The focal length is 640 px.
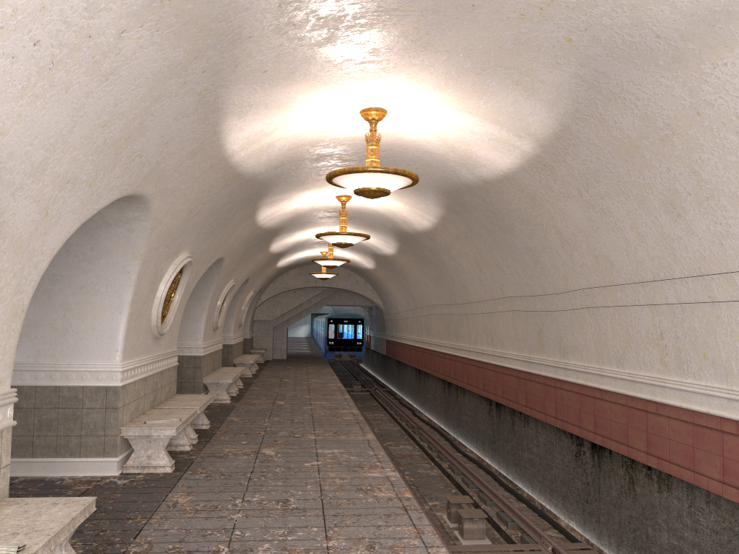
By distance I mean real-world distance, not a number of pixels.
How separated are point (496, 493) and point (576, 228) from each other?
447 cm

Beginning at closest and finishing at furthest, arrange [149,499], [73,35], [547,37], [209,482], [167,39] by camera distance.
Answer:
[73,35] < [167,39] < [547,37] < [149,499] < [209,482]

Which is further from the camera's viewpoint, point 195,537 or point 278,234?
point 278,234

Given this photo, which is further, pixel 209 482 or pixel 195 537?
pixel 209 482

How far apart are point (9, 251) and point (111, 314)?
127 inches

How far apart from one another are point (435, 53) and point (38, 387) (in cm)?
545

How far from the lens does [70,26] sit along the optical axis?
3.19 m

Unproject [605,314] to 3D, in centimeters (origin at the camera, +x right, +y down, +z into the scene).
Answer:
(274, 43, 742)

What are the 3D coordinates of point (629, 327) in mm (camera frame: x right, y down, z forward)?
(2815, 543, 6926)

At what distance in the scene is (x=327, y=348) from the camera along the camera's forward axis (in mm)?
33313

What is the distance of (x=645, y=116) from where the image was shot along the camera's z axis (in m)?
4.94

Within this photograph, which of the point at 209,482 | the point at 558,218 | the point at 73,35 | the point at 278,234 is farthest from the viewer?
the point at 278,234

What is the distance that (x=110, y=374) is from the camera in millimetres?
7107

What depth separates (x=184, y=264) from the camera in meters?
8.60

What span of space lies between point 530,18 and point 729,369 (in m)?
3.33

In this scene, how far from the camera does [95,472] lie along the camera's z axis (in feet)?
23.0

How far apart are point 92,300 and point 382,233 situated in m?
8.79

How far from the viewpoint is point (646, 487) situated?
681cm

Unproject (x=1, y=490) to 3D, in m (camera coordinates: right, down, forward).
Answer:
(-2.48, 1.44, 4.31)

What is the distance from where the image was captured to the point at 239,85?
5.28m

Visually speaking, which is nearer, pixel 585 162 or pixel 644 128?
pixel 644 128

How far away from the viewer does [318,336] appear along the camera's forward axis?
44543mm

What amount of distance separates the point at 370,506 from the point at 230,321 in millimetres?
13707
